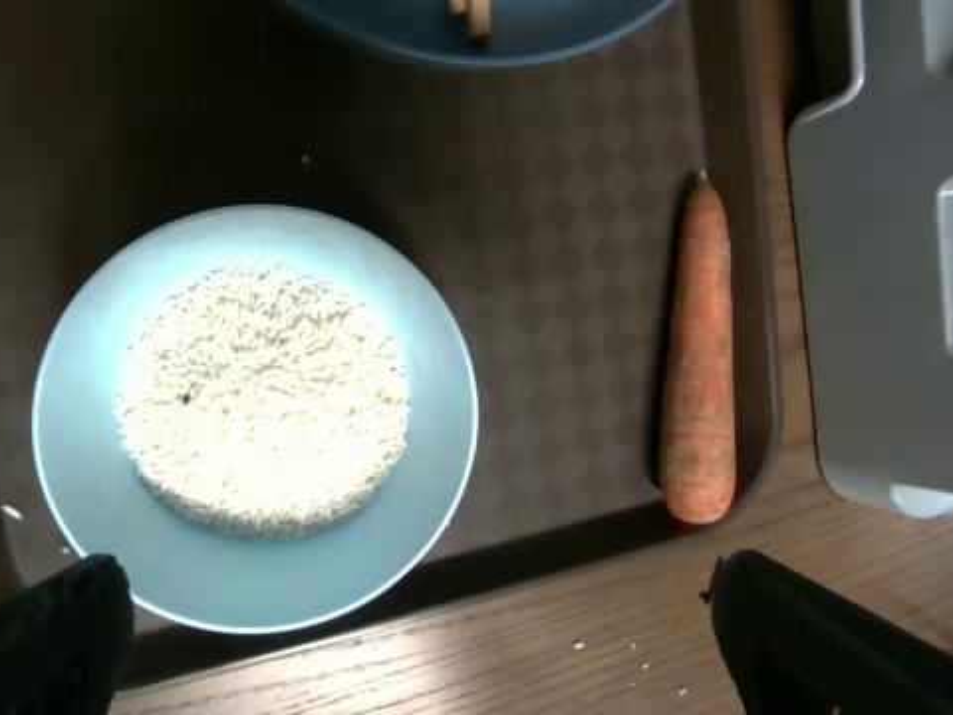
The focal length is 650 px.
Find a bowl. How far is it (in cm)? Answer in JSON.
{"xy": [225, 584], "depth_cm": 19.2}
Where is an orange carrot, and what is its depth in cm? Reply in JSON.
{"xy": [697, 416], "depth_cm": 23.6}
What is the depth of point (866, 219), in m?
0.238
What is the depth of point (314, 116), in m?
0.216
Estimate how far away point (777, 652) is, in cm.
7.7
